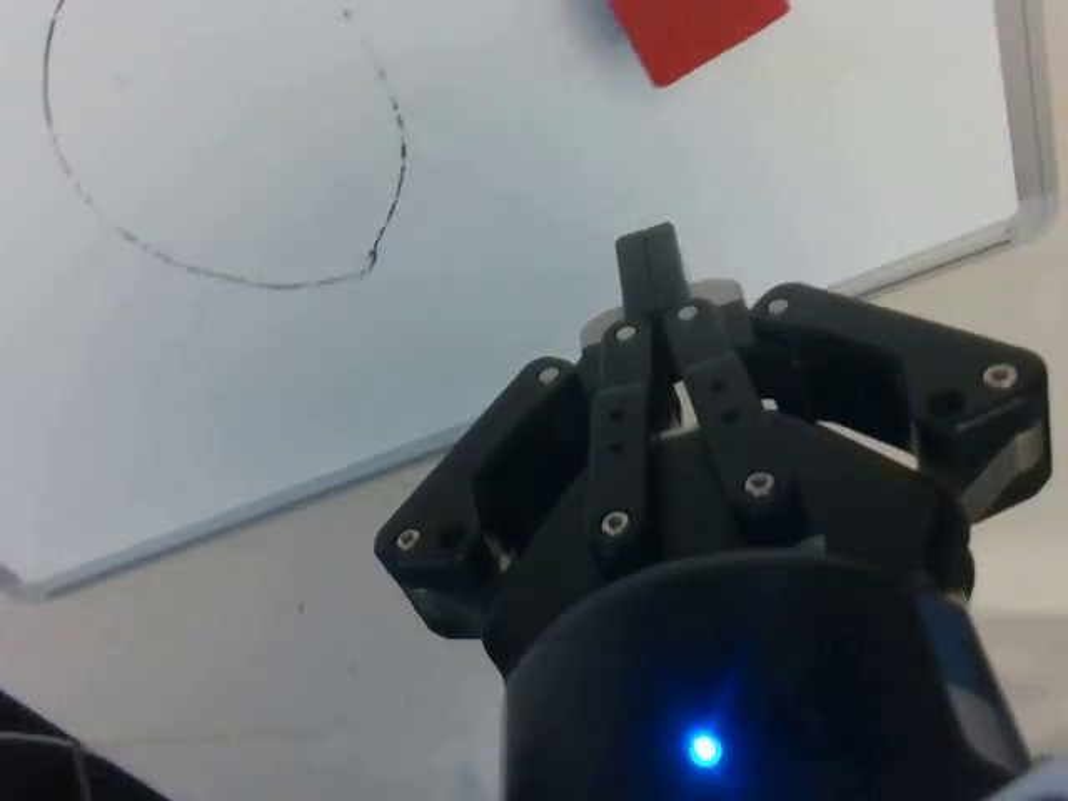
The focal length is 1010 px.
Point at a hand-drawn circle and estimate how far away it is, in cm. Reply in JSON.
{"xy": [219, 152], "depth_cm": 40.7}
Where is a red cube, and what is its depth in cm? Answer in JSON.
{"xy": [695, 32], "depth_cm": 33.0}
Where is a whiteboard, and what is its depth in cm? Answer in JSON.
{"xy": [201, 418], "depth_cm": 51.1}
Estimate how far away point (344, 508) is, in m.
0.570
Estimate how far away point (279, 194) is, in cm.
42.2
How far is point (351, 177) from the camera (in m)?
0.419
